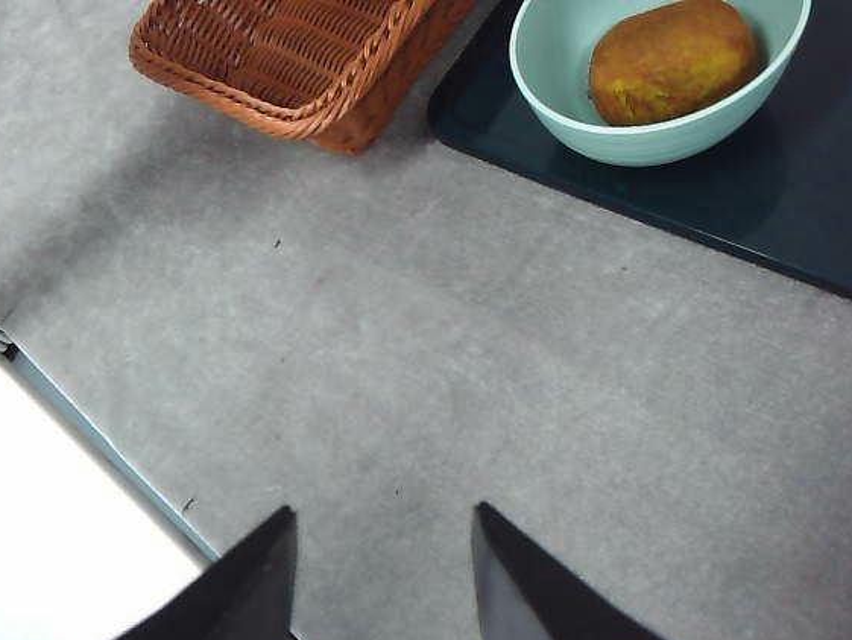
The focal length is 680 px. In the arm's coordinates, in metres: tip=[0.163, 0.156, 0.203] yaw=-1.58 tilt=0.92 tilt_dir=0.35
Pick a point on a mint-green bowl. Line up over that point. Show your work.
Mint-green bowl: pixel (556, 34)
Spot straight below the gripper: (570, 630)
Error right in the image ~ 0.035 m (measured in the arm's xy plane; from this camera angle, the point appears left of the landing spot)
Error up in the image ~ 0.261 m
Image right, in the arm's axes = (cos(yaw), sin(yaw)) = (cos(-1.58), sin(-1.58)) = (-0.009, -1.000)
Image up, in the arm's axes = (-sin(yaw), cos(yaw)) = (1.000, -0.009)
Move = error right * image right + error up * image up = 0.035 * (-0.009, -1.000) + 0.261 * (1.000, -0.009) = (0.261, -0.037) m
Target = tip + move = (0.163, 0.156) + (0.261, -0.037) = (0.424, 0.119) m
Distance to move = sqrt(0.261**2 + (-0.037)**2) = 0.264 m
Already lined up (within 0.02 m)? 0.264 >= 0.02, so no
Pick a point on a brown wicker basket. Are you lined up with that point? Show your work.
Brown wicker basket: pixel (319, 69)
Spot straight below the gripper: (570, 630)
Error right in the image ~ -0.111 m
Error up in the image ~ 0.331 m
Image right, in the arm's axes = (cos(yaw), sin(yaw)) = (cos(-1.58), sin(-1.58)) = (-0.009, -1.000)
Image up, in the arm's axes = (-sin(yaw), cos(yaw)) = (1.000, -0.009)
Move = error right * image right + error up * image up = -0.111 * (-0.009, -1.000) + 0.331 * (1.000, -0.009) = (0.332, 0.108) m
Target = tip + move = (0.163, 0.156) + (0.332, 0.108) = (0.495, 0.264) m
Distance to move = sqrt(0.332**2 + 0.108**2) = 0.349 m
Lined up (within 0.02 m)? 0.349 >= 0.02, so no
